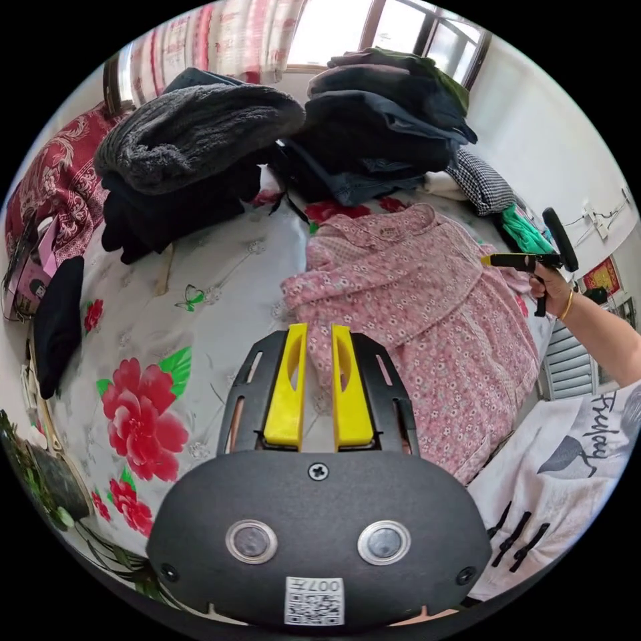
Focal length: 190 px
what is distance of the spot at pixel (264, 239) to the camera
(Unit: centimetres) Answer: about 37.2 centimetres
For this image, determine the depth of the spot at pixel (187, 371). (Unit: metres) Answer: about 0.262 metres
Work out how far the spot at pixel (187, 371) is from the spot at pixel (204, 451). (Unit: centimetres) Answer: about 13.5 centimetres
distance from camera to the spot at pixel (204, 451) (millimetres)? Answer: about 225 millimetres
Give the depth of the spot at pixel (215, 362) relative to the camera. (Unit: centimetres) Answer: about 27.5 centimetres
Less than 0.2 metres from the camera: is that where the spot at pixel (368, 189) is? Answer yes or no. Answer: no
